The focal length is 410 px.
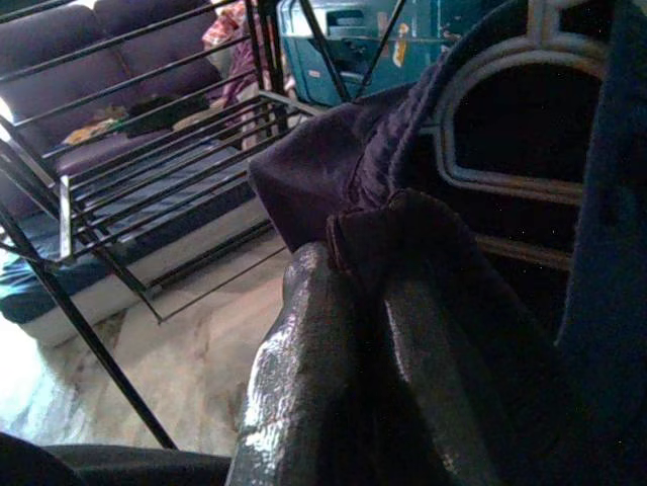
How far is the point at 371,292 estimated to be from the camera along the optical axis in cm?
7.3

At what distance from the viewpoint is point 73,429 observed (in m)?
0.914

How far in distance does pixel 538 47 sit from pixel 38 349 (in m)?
1.382

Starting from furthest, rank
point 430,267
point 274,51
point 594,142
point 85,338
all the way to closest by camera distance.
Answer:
point 274,51 → point 85,338 → point 594,142 → point 430,267

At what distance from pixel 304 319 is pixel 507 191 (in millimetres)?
123

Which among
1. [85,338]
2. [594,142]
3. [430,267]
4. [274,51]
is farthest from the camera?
[274,51]

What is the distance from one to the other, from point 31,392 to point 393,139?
1230mm

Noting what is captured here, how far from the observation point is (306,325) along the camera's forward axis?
63mm

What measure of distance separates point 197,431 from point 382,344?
95.1 centimetres

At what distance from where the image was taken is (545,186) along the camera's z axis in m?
0.150

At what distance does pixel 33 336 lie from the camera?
1.103 m

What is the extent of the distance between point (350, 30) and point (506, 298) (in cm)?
82.6

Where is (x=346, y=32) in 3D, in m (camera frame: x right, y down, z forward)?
(0.035, -0.420, 0.803)

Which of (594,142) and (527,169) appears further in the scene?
(527,169)

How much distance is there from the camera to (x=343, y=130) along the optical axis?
0.628 ft

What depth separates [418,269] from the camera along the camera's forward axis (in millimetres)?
77

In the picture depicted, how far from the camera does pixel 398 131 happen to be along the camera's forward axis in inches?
6.32

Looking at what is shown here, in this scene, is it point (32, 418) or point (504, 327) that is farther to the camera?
point (32, 418)

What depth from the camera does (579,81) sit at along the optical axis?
13.2 centimetres

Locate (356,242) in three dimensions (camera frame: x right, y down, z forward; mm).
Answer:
(5, 0, 76)

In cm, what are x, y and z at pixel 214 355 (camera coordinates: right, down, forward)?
(-28.6, 28.0, 102.9)

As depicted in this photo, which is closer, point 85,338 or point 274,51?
point 85,338

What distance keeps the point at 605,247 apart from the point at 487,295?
0.219ft
